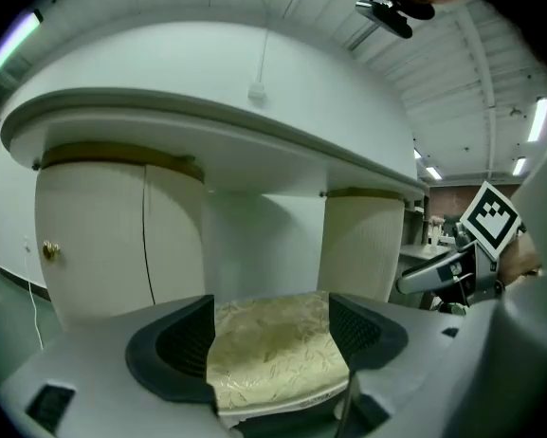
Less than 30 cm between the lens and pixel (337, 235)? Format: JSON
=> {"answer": false}
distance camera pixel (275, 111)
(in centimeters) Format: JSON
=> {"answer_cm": 70.4}
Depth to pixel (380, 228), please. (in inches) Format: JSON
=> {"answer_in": 13.5}
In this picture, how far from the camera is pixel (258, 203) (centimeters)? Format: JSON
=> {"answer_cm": 66.6}
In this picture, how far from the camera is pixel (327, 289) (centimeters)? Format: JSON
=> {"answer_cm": 44.4}
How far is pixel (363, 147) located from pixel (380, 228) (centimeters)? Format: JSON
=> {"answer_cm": 91.3}
